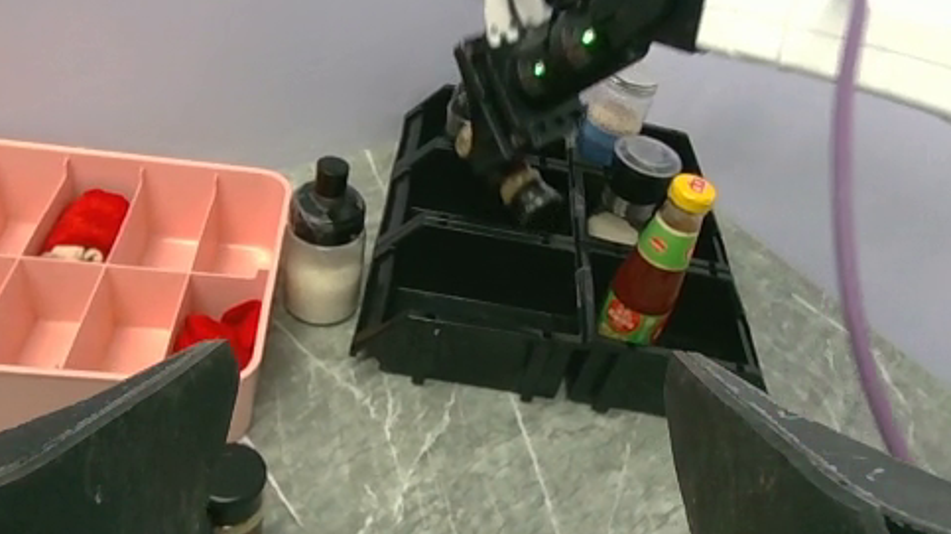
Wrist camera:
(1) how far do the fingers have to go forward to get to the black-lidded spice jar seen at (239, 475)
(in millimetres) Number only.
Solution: 97
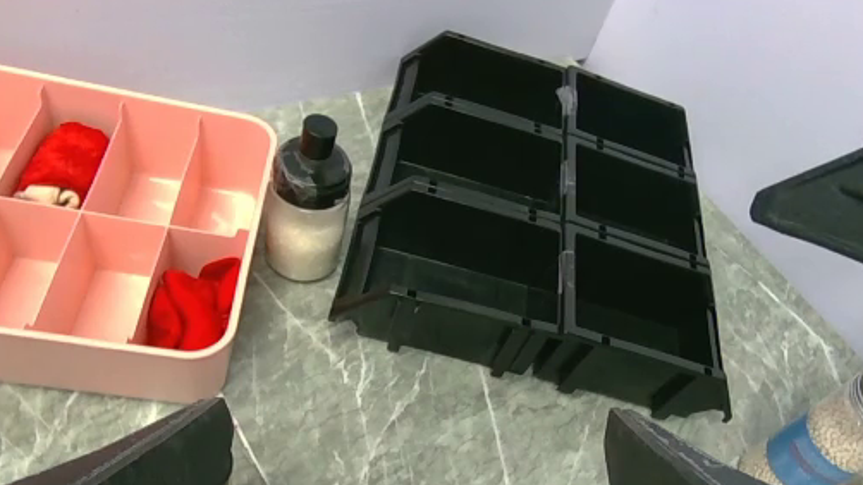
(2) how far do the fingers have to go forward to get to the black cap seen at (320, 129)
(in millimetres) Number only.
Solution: 334
